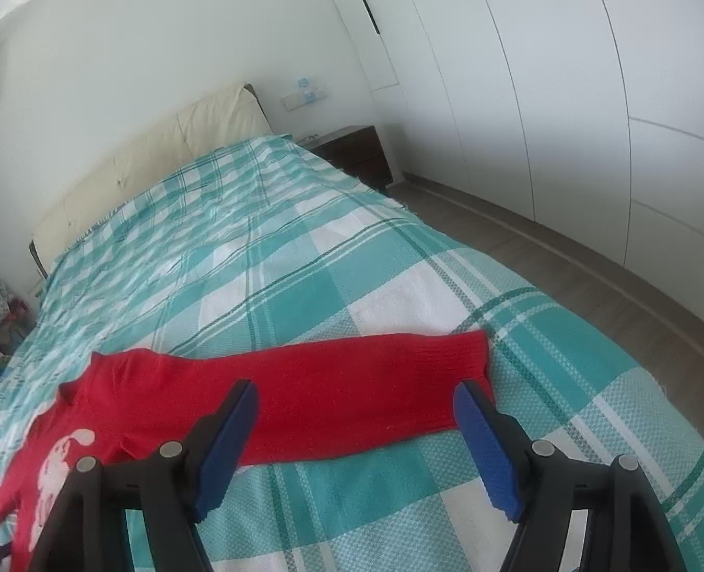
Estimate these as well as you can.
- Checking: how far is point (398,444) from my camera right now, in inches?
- 6.8 inches
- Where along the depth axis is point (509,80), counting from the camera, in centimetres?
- 74.9 centimetres
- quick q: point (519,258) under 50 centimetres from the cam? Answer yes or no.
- no
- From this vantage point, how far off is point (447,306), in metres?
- 0.231 metres
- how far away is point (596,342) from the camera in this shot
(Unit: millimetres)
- 161 millimetres
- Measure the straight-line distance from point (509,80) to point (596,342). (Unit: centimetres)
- 94.6 centimetres
